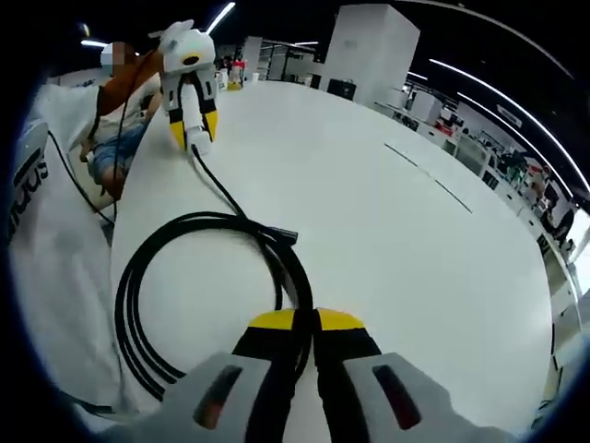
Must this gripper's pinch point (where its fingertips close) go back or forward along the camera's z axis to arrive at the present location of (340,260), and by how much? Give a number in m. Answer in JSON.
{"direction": "forward", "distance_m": 0.043}

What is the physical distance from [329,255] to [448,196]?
35.3 centimetres

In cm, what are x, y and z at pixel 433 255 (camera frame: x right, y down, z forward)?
(15.7, 3.7, 20.0)

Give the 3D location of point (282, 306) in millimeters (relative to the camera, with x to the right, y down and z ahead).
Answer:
(-17, 59, 131)

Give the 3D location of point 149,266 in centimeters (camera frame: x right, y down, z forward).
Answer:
(-13.3, 3.5, 12.3)

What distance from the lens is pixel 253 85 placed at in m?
1.072

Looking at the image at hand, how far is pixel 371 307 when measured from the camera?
0.141 m

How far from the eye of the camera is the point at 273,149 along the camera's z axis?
30.7 centimetres

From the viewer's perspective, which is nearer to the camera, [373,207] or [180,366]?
[180,366]

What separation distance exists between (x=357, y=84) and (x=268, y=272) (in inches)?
129.92

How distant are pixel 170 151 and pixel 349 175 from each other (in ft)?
1.006

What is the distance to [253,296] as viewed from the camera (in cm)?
13.2

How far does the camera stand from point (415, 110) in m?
1.924

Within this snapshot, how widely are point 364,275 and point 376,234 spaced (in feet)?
0.195

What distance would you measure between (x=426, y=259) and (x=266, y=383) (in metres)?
0.211

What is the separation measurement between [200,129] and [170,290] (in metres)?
0.244

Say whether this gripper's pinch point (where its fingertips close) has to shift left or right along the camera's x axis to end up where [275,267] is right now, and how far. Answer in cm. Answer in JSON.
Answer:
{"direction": "left", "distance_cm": 3.6}

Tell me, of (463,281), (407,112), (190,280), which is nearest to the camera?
(190,280)

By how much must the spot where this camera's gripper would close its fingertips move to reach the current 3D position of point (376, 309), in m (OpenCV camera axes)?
(0.046, 0.014, 0.013)

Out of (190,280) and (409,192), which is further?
(409,192)

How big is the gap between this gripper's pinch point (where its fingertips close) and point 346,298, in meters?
0.027

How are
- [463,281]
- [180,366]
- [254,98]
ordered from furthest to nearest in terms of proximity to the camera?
[254,98] → [463,281] → [180,366]

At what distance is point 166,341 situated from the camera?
89mm

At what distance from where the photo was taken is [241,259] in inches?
5.95

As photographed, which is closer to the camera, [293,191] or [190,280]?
[190,280]

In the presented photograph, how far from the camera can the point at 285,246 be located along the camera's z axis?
0.516 ft

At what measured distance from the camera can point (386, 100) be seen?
2.245m
